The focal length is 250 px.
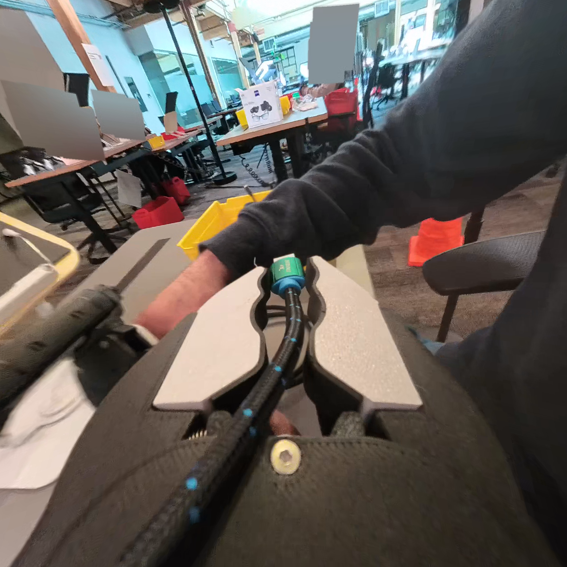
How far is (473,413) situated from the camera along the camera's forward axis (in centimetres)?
5.9

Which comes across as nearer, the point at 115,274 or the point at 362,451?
the point at 362,451

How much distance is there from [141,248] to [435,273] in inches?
31.70

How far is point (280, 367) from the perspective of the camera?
7.4cm

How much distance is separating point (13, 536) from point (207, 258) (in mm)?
370

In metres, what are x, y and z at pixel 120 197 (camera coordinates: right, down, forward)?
(-2.192, -1.155, 3.374)

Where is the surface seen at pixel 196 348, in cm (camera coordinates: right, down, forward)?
(-2.7, 2.0, 7.8)

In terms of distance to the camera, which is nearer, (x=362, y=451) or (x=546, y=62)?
(x=362, y=451)

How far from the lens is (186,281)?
21.9cm

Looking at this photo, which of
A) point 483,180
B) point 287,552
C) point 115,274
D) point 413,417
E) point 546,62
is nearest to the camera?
point 287,552

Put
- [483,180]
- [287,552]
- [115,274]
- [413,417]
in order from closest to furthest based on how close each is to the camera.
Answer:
1. [287,552]
2. [413,417]
3. [483,180]
4. [115,274]

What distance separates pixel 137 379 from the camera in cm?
6.9

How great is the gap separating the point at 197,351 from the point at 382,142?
283mm

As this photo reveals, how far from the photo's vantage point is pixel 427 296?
4.095 ft

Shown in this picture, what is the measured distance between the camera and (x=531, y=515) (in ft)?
0.594

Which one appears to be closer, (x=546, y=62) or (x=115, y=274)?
(x=546, y=62)

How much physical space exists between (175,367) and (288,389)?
0.273 meters

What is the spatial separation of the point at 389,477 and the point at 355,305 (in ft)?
0.186

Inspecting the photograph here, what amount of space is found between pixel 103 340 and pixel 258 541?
177 millimetres

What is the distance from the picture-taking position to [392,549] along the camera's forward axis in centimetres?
3.8

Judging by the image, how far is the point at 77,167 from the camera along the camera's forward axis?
1865 millimetres

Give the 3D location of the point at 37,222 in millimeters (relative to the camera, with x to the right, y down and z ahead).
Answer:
(-4080, -1020, 4193)

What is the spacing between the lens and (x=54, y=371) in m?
0.441
